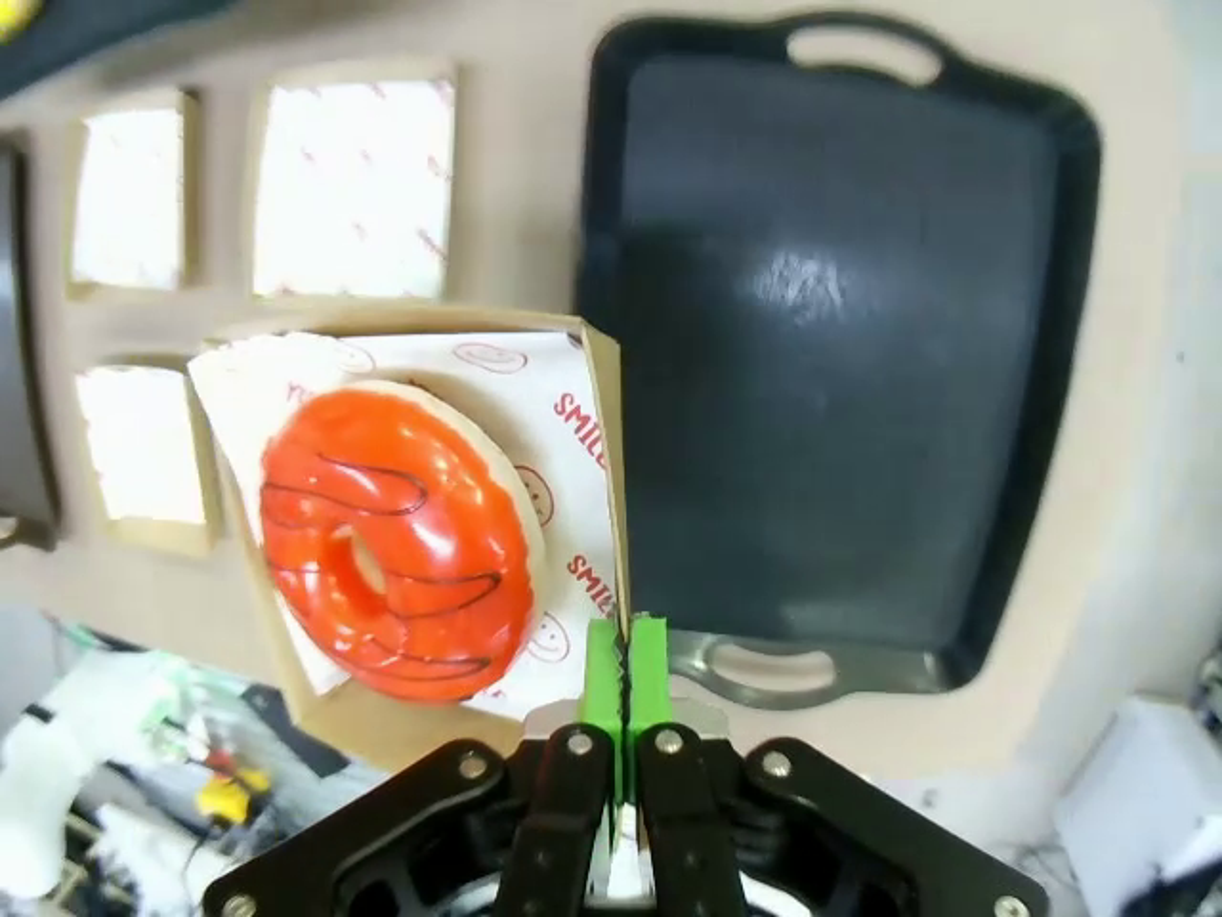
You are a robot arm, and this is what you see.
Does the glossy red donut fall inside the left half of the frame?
yes

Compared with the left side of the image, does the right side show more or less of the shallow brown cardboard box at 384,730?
less

